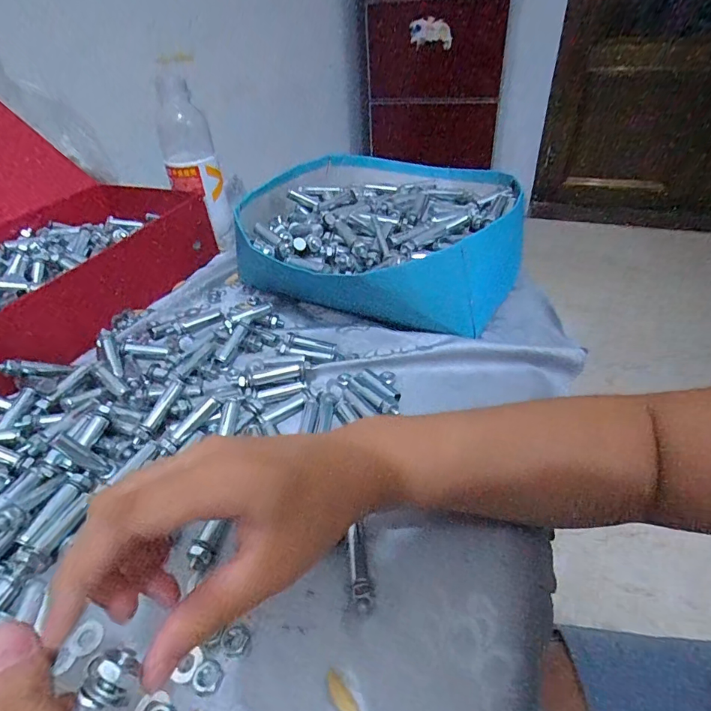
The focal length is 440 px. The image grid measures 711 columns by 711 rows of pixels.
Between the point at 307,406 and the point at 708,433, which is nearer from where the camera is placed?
the point at 708,433

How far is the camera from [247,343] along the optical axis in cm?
41.1

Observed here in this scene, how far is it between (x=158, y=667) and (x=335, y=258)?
304mm

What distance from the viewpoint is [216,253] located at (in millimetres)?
570

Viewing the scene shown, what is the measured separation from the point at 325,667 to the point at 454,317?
297 mm

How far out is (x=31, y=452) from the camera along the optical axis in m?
0.307

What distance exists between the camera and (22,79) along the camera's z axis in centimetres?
60.4

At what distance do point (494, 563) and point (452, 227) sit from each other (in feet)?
0.966

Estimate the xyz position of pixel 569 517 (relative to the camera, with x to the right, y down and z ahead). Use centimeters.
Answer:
(12.8, 9.6, 26.1)

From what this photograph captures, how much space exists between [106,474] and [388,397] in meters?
0.211

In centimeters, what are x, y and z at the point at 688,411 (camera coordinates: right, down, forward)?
(20.0, 3.4, 26.4)

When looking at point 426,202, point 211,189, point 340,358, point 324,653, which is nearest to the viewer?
point 324,653

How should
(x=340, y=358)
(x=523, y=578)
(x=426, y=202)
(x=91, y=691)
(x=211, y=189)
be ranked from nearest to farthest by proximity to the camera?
(x=91, y=691) < (x=523, y=578) < (x=340, y=358) < (x=426, y=202) < (x=211, y=189)

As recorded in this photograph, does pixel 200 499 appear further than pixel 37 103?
No

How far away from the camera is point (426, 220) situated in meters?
0.423

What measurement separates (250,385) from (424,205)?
0.247 meters

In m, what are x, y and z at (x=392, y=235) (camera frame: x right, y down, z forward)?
(0.034, -0.110, 0.398)

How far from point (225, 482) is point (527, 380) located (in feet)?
0.949

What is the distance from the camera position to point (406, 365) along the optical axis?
374mm

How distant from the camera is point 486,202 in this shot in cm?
46.0

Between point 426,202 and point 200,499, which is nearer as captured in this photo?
point 200,499

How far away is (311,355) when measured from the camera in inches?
15.31

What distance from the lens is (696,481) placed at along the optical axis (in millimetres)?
260
